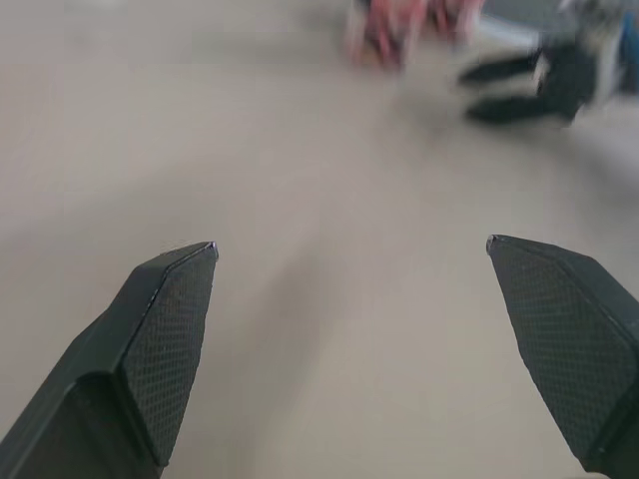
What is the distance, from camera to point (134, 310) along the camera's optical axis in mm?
63

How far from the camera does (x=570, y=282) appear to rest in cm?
6.9

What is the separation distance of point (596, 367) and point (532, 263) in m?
0.024

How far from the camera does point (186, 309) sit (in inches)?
3.11

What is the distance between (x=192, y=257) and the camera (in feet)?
0.273

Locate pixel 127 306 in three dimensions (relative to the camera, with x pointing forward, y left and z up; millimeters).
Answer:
(64, 32, -11)

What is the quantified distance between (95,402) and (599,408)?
77 mm

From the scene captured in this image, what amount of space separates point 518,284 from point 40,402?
0.090 metres

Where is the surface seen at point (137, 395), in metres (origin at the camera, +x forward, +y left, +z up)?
(0.059, 0.028, -0.024)

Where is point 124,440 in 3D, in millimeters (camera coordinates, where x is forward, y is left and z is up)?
(61, 31, -32)

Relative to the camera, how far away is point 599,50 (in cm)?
34.1

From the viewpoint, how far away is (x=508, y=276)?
0.092m

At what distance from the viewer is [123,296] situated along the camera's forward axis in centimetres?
6.6

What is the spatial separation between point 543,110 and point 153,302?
1.421 ft

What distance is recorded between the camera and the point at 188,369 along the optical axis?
0.079 meters

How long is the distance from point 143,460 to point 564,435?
7.4cm

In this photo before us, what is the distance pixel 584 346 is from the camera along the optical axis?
65 millimetres
